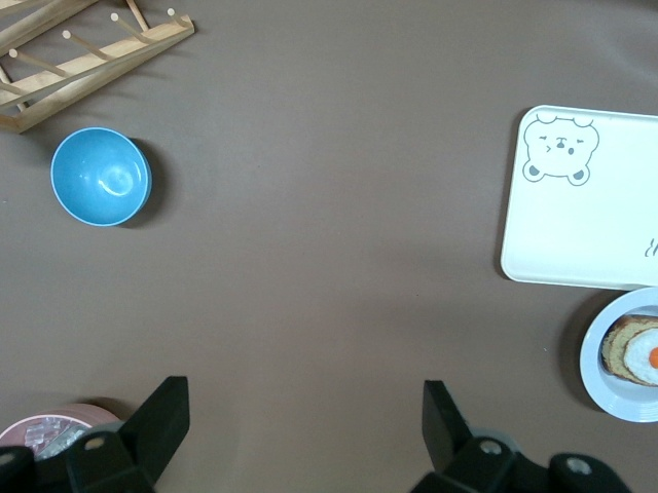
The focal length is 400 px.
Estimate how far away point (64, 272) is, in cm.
61.6
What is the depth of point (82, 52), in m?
0.582
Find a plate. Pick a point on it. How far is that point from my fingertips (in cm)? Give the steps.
Where the fingertips would meet: pixel (307, 401), depth ≈ 16.4 cm
Plate: pixel (581, 225), depth ≈ 61.5 cm
Forward = object depth - fingertip depth = 61.5 - 16.4 = 45.1 cm
Right of the fingertips ≈ 39.8 cm
Down from the fingertips ≈ -10.2 cm
Distance = √(forward² + right² + down²) = √(45.1² + 39.8² + (-10.2)²) = 61.0 cm
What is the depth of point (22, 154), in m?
0.593
